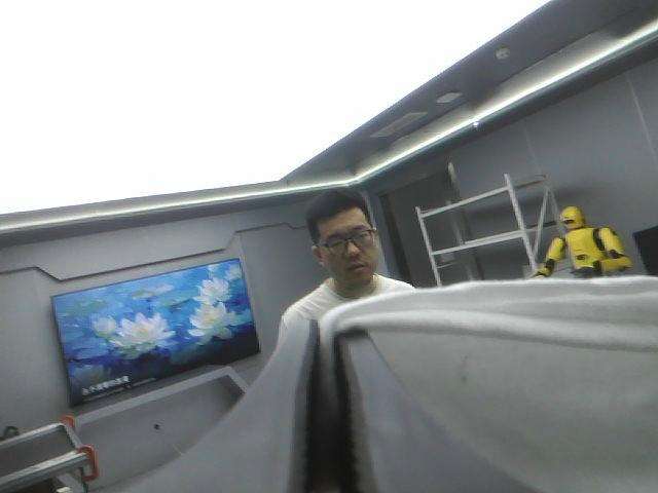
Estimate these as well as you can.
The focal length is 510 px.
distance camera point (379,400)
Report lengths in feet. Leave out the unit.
0.3
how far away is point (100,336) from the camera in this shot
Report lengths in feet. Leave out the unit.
10.9
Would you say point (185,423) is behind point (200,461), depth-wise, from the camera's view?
Yes
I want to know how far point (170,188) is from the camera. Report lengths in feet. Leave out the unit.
12.3
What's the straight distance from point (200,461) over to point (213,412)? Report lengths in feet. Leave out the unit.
11.9
